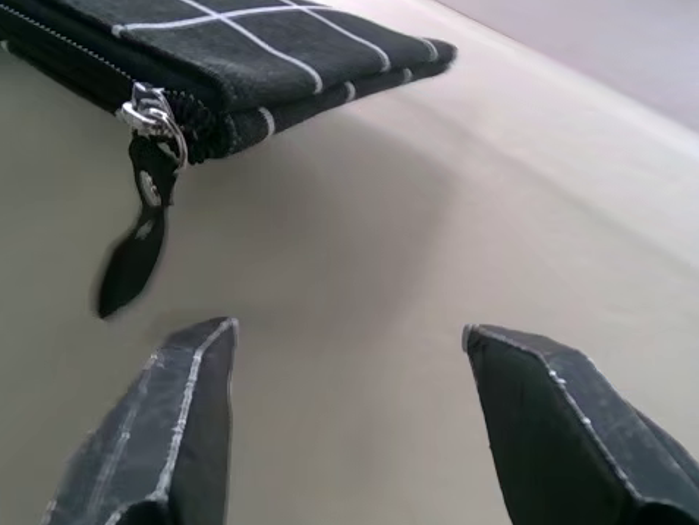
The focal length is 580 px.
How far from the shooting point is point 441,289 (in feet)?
0.528

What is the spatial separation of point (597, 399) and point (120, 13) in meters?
0.105

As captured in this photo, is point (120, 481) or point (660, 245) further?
point (660, 245)

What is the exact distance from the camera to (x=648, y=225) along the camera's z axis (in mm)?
176

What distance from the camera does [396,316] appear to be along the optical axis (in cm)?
15.2

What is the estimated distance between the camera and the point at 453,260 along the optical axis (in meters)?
0.168

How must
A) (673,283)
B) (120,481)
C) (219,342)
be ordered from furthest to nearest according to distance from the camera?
(673,283), (219,342), (120,481)

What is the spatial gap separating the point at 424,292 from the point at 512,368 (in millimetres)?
77

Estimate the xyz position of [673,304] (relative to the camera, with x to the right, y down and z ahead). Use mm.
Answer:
(88, 11, 162)

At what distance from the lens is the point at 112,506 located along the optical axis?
5.4 cm

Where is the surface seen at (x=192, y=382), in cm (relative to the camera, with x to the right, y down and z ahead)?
(-1.9, 1.4, 6.8)

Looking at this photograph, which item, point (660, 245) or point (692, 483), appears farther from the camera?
point (660, 245)

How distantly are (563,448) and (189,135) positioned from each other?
0.071 m

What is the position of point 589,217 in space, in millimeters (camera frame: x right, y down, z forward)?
(71, -13, 177)

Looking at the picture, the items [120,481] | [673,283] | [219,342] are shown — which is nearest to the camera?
[120,481]

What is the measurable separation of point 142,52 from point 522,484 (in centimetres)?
9.0

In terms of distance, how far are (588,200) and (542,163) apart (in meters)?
0.018

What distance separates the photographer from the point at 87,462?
0.058 metres

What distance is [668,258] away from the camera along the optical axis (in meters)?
0.170

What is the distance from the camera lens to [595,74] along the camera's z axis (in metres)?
0.206

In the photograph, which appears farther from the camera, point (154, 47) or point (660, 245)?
point (660, 245)

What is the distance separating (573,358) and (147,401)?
0.053 metres

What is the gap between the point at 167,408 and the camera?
0.209 feet
